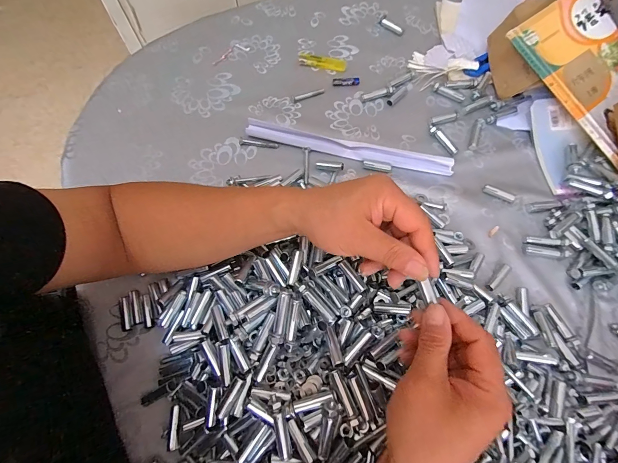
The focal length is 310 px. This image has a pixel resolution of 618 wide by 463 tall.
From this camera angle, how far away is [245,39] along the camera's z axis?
529mm

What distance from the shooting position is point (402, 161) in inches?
17.44

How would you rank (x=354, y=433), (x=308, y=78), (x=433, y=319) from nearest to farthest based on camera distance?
(x=433, y=319), (x=354, y=433), (x=308, y=78)

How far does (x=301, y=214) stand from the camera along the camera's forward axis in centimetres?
27.0

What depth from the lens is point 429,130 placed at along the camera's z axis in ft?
1.526

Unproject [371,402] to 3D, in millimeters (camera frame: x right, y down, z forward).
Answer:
(59, 162, 295)

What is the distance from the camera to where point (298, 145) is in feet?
1.471

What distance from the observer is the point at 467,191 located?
1.424 feet

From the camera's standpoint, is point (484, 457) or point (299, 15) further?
point (299, 15)

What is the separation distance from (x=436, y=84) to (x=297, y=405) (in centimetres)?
49.2

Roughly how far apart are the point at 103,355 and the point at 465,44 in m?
0.693

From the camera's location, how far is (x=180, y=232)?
0.307m

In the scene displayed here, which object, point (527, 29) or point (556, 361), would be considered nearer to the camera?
point (556, 361)

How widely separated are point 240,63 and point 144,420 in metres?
0.514

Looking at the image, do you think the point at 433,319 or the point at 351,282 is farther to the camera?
the point at 351,282

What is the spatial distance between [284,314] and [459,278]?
0.209 meters

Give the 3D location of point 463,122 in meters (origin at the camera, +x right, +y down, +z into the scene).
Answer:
(0.237, -0.168, 0.480)

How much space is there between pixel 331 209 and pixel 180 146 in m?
0.304

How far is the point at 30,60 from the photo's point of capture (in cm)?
140.5

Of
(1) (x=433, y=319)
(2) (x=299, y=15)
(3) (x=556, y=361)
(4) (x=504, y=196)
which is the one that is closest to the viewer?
(1) (x=433, y=319)

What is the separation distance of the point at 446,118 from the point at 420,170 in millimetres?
104

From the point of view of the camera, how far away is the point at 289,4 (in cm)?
56.8

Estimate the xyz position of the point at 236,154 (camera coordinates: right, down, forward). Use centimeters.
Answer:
(-10.5, -11.2, 45.1)
